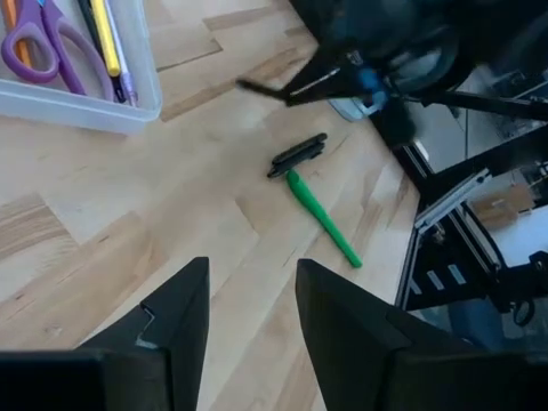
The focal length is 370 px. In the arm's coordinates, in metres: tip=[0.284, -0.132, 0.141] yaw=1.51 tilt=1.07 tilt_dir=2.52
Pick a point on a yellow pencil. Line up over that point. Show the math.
Yellow pencil: pixel (109, 63)
Where the gripper would land: (58, 334)
Error right in the picture ≈ -0.007 m (measured parallel to the ground, though from here the point appears right of the landing spot)
Error up in the picture ≈ 0.194 m
Picture right, in the arm's axes = (cos(yaw), sin(yaw)) = (cos(1.51), sin(1.51)) = (0.061, 0.998)
Picture up, in the arm's axes = (-sin(yaw), cos(yaw)) = (-0.998, 0.061)
Move = error right × picture right + error up × picture up = -0.007 × (0.061, 0.998) + 0.194 × (-0.998, 0.061) = (-0.194, 0.005) m
Target = tip + move = (0.284, -0.132) + (-0.194, 0.005) = (0.090, -0.127) m
Distance to move = √((-0.194)² + 0.005²) = 0.194 m
Lined up before the move (within 0.02 m)? 0.194 ≥ 0.02, so no
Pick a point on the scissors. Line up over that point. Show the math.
Scissors: pixel (42, 24)
Where the gripper would land: (58, 334)
Error right in the picture ≈ -0.056 m
Error up in the picture ≈ 0.198 m
Picture right, in the arm's axes = (cos(yaw), sin(yaw)) = (cos(1.51), sin(1.51)) = (0.061, 0.998)
Picture up, in the arm's axes = (-sin(yaw), cos(yaw)) = (-0.998, 0.061)
Move = error right × picture right + error up × picture up = -0.056 × (0.061, 0.998) + 0.198 × (-0.998, 0.061) = (-0.201, -0.044) m
Target = tip + move = (0.284, -0.132) + (-0.201, -0.044) = (0.083, -0.176) m
Distance to move = √((-0.201)² + (-0.044)²) = 0.206 m
Lined up before the move (within 0.02 m)? 0.206 ≥ 0.02, so no
